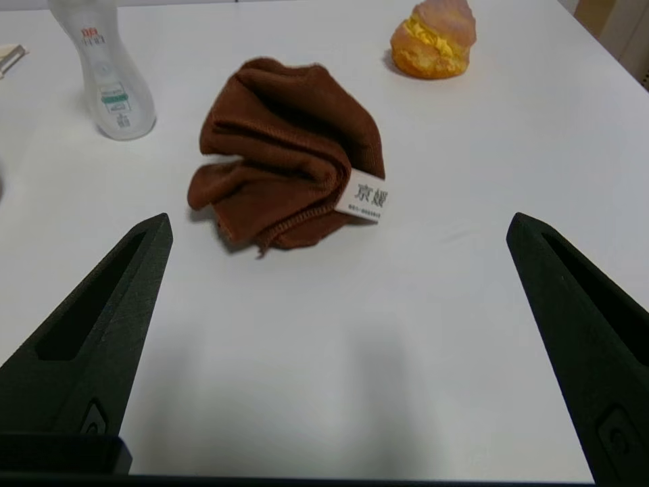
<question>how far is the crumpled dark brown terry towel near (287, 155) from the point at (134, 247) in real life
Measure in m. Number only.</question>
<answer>0.15</answer>
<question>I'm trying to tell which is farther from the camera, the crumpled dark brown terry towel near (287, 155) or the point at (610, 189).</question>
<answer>point at (610, 189)</answer>
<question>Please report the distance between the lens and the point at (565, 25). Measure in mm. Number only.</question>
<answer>506</answer>
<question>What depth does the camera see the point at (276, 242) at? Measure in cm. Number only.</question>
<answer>27</answer>
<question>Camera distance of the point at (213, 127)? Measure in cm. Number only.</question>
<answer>25</answer>
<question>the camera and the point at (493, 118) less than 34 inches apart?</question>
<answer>Yes</answer>
